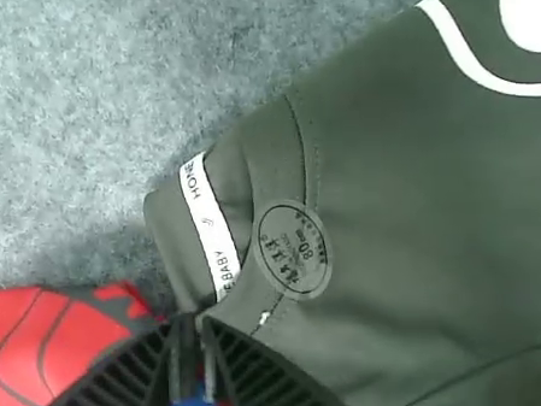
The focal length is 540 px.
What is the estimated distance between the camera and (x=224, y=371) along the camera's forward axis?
109 millimetres

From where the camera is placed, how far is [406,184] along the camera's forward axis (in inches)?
7.24

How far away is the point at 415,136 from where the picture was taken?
18.1 cm

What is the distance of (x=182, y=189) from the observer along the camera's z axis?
18.7 cm

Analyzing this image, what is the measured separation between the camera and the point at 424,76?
0.583 feet

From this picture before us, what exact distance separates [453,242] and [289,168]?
0.200 feet

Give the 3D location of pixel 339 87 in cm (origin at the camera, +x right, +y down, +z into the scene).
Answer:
(2.2, -3.7, 17.9)

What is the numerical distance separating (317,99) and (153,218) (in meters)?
0.070

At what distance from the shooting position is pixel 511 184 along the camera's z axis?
0.608ft

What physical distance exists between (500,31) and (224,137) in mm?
92

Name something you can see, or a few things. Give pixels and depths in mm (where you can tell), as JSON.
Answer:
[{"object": "white neck label", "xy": [209, 230], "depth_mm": 181}, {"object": "round stamp", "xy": [293, 249]}, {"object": "olive shirt", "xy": [419, 224], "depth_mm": 187}]

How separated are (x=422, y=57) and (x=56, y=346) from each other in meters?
0.146

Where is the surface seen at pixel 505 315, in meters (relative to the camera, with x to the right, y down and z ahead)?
(0.080, 0.039, 0.193)

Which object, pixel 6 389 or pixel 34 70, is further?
pixel 34 70

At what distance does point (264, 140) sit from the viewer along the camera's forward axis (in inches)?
7.08

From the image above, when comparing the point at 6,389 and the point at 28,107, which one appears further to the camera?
the point at 28,107

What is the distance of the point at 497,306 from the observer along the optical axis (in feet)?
0.632

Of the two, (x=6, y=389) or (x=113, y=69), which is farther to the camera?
(x=113, y=69)
